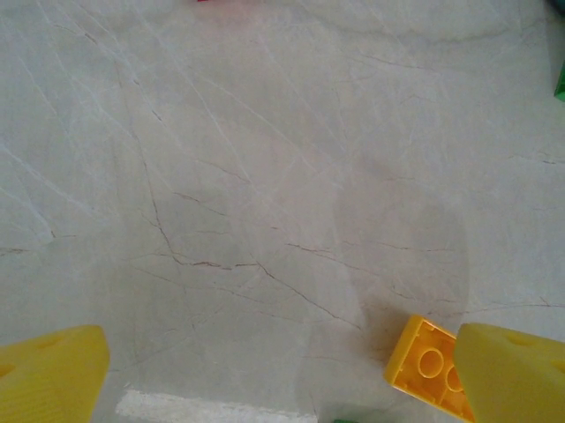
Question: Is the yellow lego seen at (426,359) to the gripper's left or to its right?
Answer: right

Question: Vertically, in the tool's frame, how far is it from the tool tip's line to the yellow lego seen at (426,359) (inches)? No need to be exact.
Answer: down 2

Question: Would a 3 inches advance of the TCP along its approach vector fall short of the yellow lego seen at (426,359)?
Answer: No

